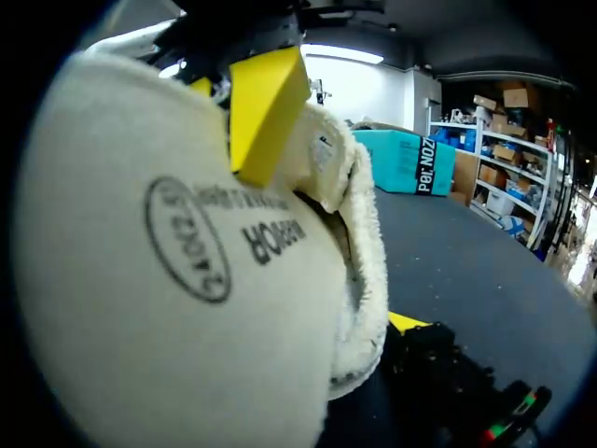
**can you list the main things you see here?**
cream shoe, yellow gripper fingers, teal box, dark tabletop, shelves of boxes

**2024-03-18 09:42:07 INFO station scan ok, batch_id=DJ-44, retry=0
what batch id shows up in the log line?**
DJ-44

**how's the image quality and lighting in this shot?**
fisheye view, a bit soft, bright lights overhead with dark edges

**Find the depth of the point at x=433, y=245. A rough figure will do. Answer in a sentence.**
Relative to the camera, the point at x=433, y=245 sits at a depth of 214 mm.

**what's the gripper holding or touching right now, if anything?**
an off-white fabric shoe

